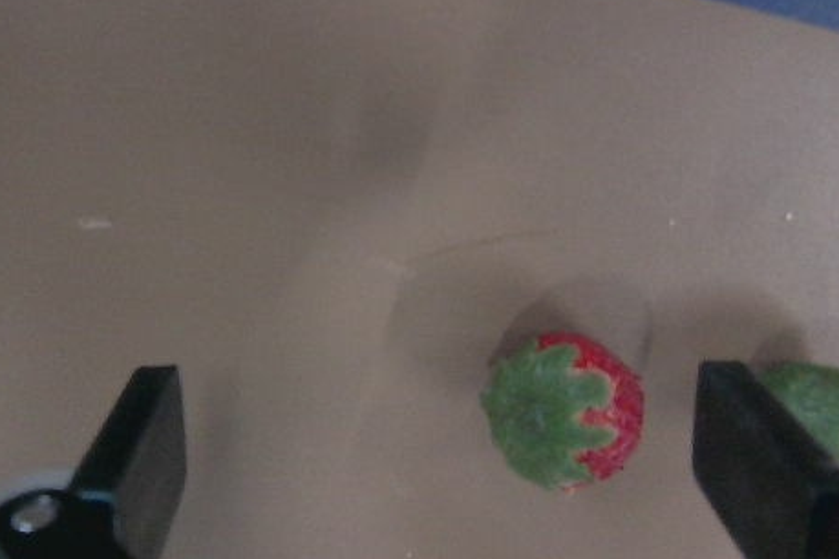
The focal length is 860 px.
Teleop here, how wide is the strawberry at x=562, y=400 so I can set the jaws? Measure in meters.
0.030 meters.
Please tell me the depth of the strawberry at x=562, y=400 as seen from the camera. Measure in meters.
0.164 meters.
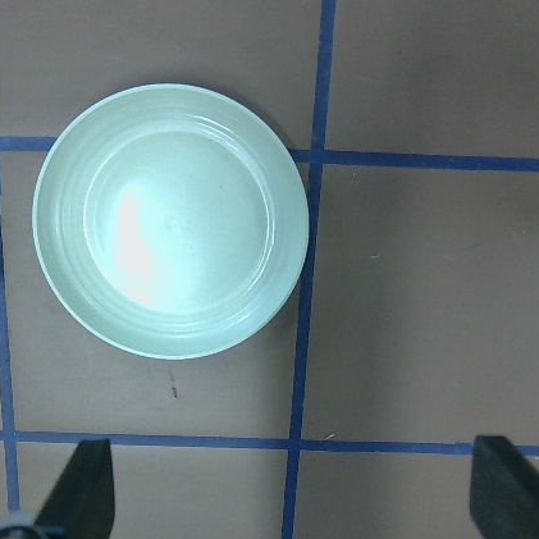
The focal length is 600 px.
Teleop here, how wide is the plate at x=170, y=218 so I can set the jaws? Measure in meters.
0.195 meters.
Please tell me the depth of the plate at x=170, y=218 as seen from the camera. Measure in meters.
0.445 meters.
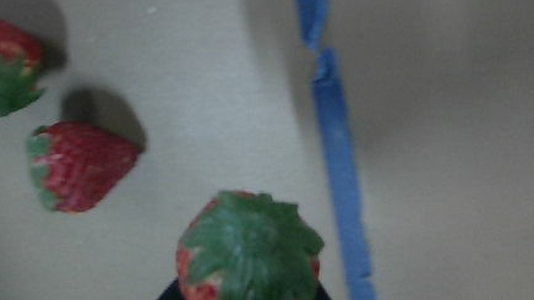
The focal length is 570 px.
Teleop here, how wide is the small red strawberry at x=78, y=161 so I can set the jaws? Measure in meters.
0.031 meters.
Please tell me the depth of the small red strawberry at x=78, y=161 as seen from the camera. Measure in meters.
0.185 meters.
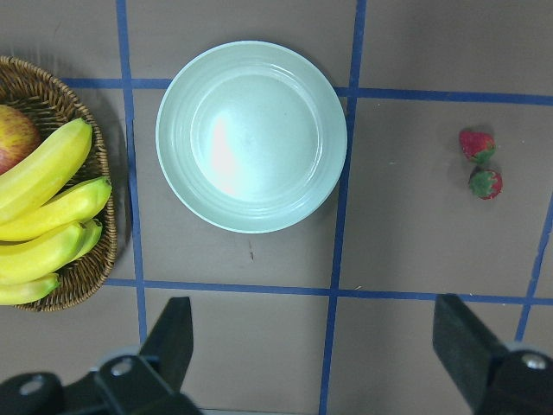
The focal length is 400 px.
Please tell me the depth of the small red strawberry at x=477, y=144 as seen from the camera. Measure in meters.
0.411 meters.
